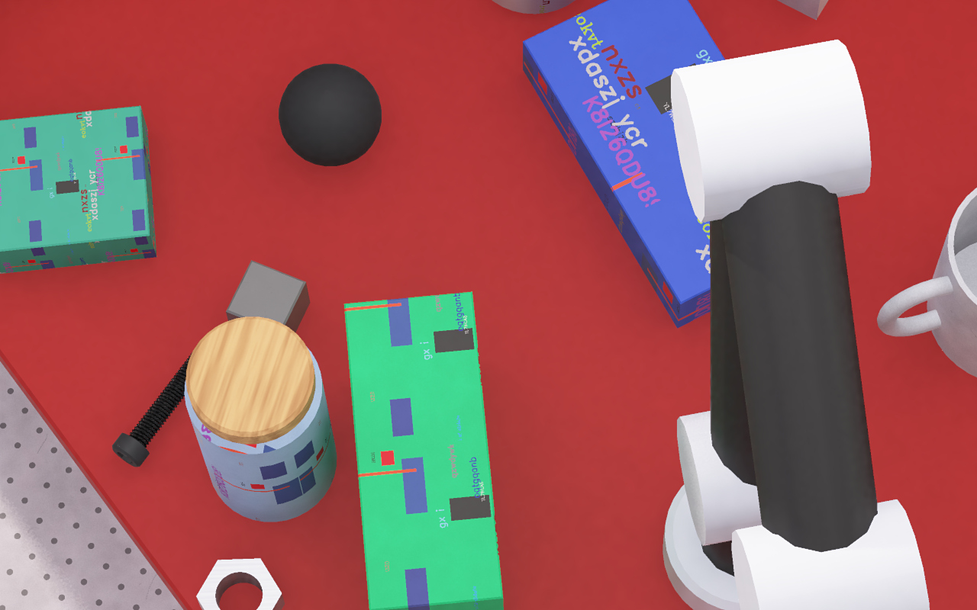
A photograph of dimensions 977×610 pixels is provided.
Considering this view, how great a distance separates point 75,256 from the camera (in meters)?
1.581

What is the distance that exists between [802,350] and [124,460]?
0.501 m

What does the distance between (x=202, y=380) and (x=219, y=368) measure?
10mm

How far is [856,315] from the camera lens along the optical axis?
1576 mm

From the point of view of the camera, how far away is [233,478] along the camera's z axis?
1.471 metres

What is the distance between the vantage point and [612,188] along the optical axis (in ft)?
5.134

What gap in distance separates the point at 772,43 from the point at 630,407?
23.4 cm

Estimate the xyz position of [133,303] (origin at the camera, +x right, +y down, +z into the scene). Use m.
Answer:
(-0.194, -0.001, 1.585)

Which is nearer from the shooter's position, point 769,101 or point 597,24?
point 769,101

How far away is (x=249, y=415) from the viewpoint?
4.634 feet

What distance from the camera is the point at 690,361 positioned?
1567 mm

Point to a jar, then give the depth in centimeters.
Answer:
(261, 418), 141.2 centimeters

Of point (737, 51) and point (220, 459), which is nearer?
point (220, 459)

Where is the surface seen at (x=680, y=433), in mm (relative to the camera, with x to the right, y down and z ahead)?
(93, 62, 1401)

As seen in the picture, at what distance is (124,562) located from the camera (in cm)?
237.6

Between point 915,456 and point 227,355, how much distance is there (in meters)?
0.381

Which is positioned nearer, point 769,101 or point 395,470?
point 769,101

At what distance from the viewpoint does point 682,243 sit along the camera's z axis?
1.552m

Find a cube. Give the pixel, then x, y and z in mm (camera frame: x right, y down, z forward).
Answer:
[269, 296], at (-117, -4, 1550)
